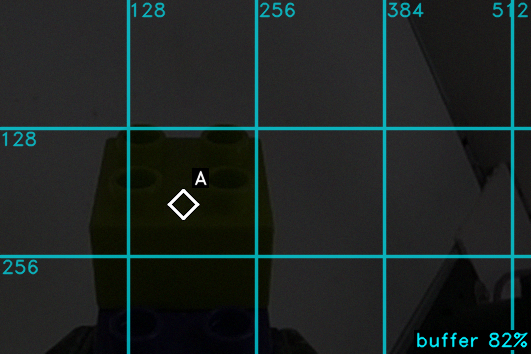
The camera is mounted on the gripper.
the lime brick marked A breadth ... 32 millimetres
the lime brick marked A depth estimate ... 132 millimetres
